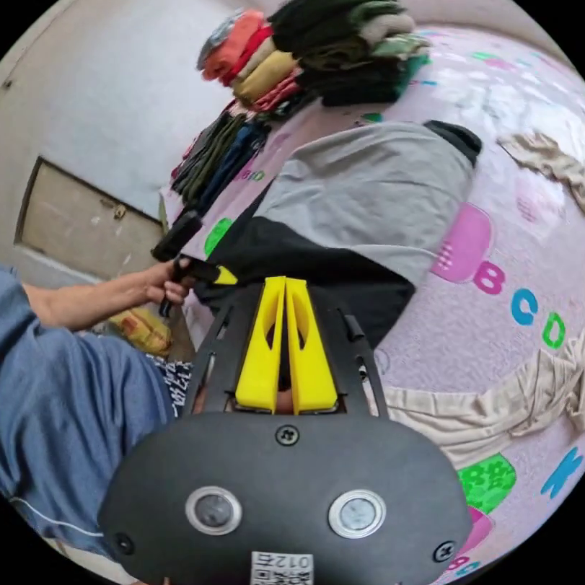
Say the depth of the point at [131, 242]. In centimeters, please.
It's 188.0 centimeters away.
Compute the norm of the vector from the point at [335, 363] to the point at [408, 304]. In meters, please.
About 0.268 meters.
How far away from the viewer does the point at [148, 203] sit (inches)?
Looks like 74.5 inches.
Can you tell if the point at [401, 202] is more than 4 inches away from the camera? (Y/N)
Y.
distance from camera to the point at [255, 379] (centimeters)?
Looks like 6.6 centimeters.
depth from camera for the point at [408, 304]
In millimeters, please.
Roughly 284 millimeters from the viewpoint.
